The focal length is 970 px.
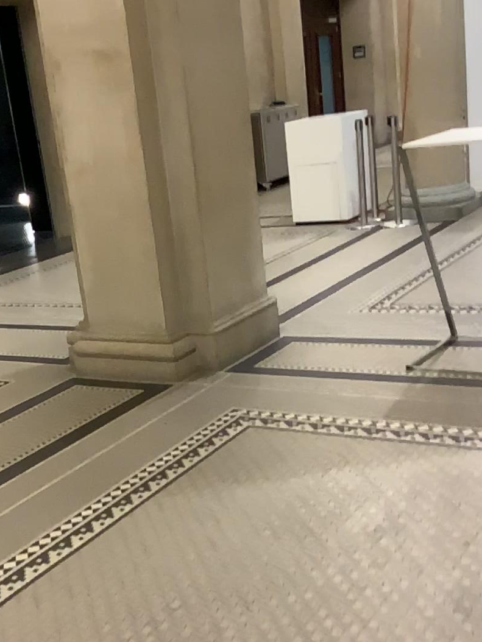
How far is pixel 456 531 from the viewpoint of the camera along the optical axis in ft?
10.5

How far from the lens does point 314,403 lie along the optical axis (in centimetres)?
456

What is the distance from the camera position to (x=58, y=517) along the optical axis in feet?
11.8

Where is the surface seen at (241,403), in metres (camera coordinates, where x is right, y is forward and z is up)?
(0.00, 4.66, -0.40)

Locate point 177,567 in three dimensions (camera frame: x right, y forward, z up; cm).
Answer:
(-21, 314, -81)

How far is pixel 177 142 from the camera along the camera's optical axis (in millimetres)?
5015

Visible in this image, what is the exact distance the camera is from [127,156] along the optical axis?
5028 millimetres

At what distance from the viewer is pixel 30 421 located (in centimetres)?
471

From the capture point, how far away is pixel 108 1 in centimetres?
488

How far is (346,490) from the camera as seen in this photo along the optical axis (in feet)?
11.9

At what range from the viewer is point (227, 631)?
9.00 ft
